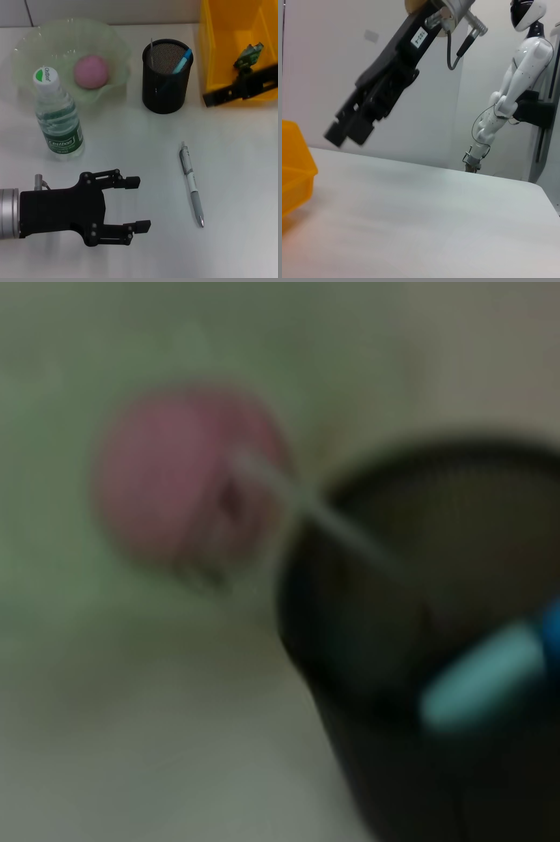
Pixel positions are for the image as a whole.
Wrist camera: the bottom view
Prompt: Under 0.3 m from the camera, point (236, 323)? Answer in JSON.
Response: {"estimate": false}

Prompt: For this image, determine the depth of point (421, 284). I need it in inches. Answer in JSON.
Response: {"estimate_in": 19.9}

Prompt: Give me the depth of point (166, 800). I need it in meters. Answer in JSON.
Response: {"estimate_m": 0.387}

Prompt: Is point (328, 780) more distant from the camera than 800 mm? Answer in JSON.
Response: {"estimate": false}

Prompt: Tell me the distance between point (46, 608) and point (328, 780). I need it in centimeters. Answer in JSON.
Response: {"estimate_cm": 12.1}

